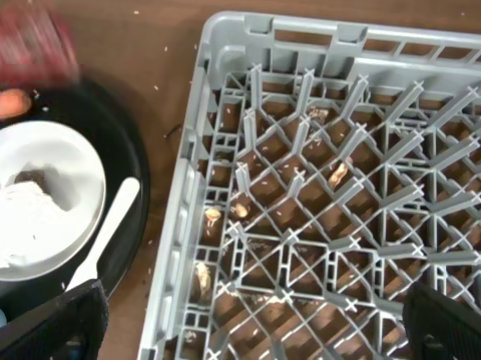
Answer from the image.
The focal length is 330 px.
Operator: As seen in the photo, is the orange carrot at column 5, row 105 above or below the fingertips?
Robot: The orange carrot at column 5, row 105 appears above the fingertips in the photo.
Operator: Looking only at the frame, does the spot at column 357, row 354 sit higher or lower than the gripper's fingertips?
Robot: In the frame, the spot at column 357, row 354 appears lower than the gripper's fingertips.
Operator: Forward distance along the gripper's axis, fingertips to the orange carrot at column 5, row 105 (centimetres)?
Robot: That'd be 32 centimetres.
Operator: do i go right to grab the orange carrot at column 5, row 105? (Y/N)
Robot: N
